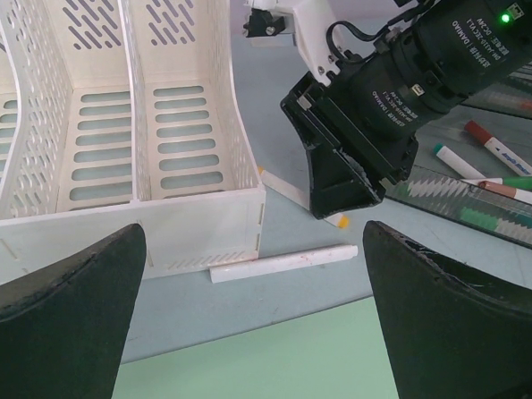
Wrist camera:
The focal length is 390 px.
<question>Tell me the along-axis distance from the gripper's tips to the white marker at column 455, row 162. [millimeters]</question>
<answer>Around 181 millimetres</answer>
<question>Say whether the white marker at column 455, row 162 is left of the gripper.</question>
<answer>No</answer>
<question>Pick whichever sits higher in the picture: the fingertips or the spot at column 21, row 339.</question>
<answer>The fingertips</answer>
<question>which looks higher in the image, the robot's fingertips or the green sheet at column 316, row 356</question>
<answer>The robot's fingertips</answer>
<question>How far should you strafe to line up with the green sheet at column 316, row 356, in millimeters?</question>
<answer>44 millimetres right</answer>
